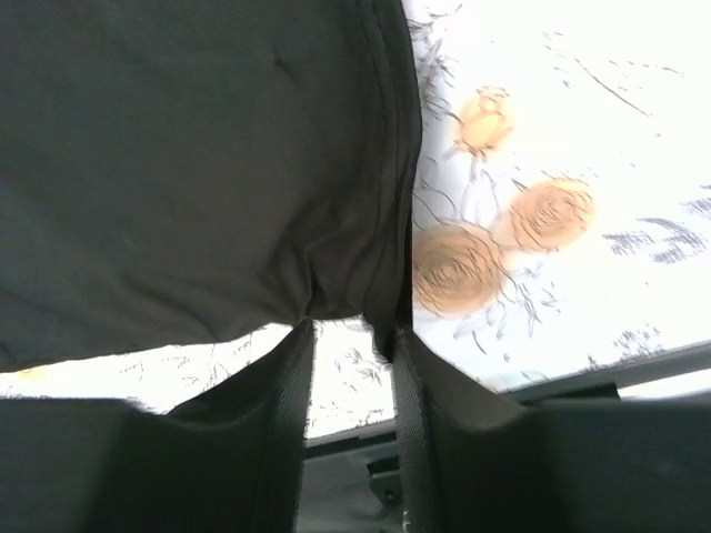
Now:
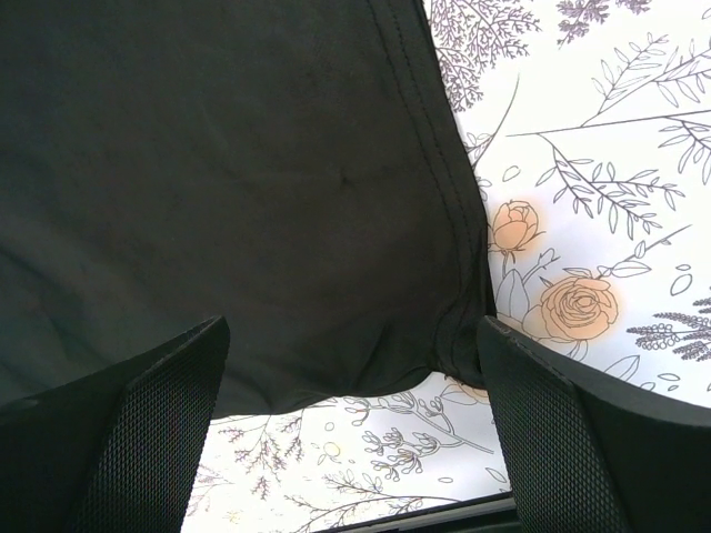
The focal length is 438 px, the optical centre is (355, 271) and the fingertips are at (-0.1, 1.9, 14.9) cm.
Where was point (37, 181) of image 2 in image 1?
out of view
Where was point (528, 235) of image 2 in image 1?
[500, 131]
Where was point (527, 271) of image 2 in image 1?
[497, 173]
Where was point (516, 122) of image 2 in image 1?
out of view
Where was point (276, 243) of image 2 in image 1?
[200, 147]
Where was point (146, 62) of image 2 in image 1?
out of view
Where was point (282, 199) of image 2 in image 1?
[203, 89]
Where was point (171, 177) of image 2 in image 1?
[52, 61]
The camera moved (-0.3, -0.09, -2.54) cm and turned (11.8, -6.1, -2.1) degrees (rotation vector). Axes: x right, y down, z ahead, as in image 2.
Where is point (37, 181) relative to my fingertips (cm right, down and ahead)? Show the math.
In image 1: out of view, so can't triangulate
Depth ≈ 23.8 cm
Right of the camera ≈ -17.6 cm
Down from the camera ≈ -5.0 cm
From the fingertips = (right, down, depth) - fingertips = (-17.6, -5.0, 23.8) - (-0.1, 1.9, 14.9) = (-17.5, -6.9, 8.9) cm
Is that point where the fingertips would close? no
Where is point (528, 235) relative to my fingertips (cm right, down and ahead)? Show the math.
In image 1: (500, 131)
Lens distortion: small
Corrected for the turn = (500, 131) rotated by (-11.8, 6.1, 2.1) degrees = (550, 228)
Shift in x = 550 - 528 = 22 px
Pixels from centre = 550 - 355 = 195 px
Depth = (focal length × move right - pixels from centre × move ahead) / shift = (438 × (-0.3) - 195 × (-2.54)) / 22 = (-131.4 - (-495.3)) / 22 = 363.9 / 22 = 16.5 cm
Right of the camera = (x - centre x) × depth / focal length = (528 - 355) × 16.5 / 438 = 6.5 cm
Down from the camera = (y - centre y) × depth / focal length = (235 - 271) × 16.5 / 438 = -1.4 cm
From the fingertips = (right, down, depth) - fingertips = (6.5, -1.4, 16.5) - (-0.1, 1.9, 14.9) = (6.6, -3.3, 1.6) cm
Is that point where the fingertips would close? no
